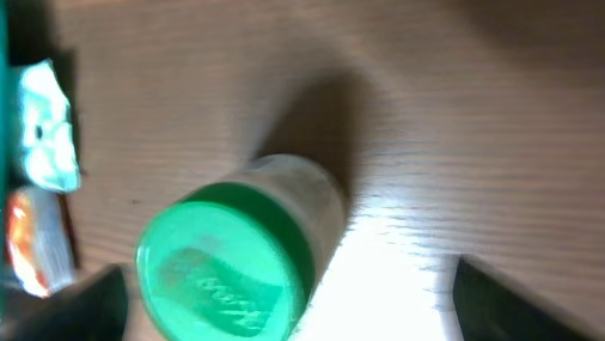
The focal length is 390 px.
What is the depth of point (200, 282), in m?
0.132
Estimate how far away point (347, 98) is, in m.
0.190
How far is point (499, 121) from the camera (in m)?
0.169
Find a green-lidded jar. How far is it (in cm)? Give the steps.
Pixel: (236, 248)
Edge pixels: (166, 209), (311, 294)
Size in the image = sqrt((311 - 166)^2 + (294 - 209)^2) = 168 px
Actual size ≈ 5.7 cm
Depth = focal length * actual size / size in the image = 390 * 5.7 / 168 = 13.2 cm
